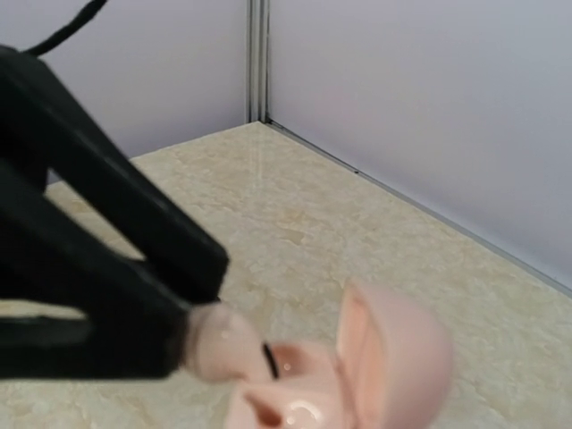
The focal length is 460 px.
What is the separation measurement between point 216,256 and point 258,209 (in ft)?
1.794

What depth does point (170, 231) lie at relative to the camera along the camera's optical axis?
94 millimetres

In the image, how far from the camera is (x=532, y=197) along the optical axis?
1.820 ft

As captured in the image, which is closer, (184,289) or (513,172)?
(184,289)

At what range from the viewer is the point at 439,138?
0.641 meters

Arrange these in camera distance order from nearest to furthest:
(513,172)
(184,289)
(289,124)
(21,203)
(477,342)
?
(21,203), (184,289), (477,342), (513,172), (289,124)

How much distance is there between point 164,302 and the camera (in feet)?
0.235

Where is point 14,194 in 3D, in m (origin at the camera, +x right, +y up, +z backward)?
(-0.043, 0.003, -0.067)

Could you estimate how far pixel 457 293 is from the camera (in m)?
0.511

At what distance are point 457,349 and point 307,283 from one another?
180mm

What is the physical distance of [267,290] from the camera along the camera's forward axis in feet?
1.664

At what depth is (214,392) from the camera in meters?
0.394

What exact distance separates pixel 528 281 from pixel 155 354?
569 mm

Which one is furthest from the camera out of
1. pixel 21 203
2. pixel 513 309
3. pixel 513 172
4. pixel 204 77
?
pixel 204 77

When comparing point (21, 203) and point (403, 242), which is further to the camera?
point (403, 242)

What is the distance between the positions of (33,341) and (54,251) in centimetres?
2.1

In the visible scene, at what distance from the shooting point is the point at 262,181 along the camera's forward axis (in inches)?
27.74

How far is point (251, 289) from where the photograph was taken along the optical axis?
1.666ft

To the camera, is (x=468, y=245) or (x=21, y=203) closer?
(x=21, y=203)

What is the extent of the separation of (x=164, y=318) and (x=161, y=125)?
0.800 m

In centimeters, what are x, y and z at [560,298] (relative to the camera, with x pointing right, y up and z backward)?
(34.4, -10.3, -50.5)

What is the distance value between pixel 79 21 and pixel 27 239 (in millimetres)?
105

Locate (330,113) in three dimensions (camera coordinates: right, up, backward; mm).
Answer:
(87, 182, -804)
